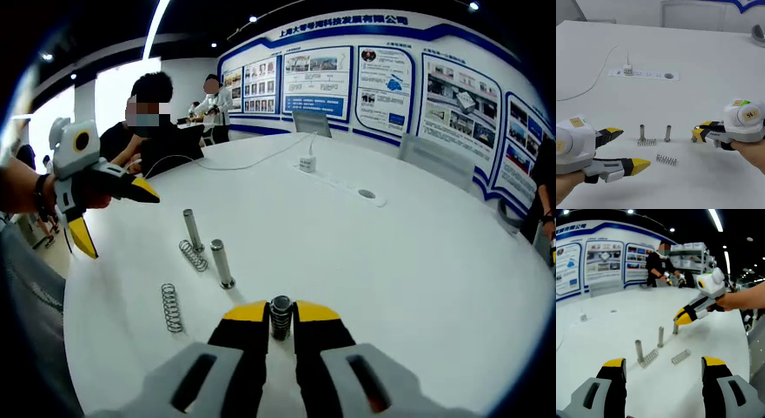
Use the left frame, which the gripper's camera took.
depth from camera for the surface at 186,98 3334mm
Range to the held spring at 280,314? 107mm
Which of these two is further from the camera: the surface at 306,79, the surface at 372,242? The surface at 306,79
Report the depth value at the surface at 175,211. 290mm
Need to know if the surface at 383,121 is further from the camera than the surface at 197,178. Yes
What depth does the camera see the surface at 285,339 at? 130mm
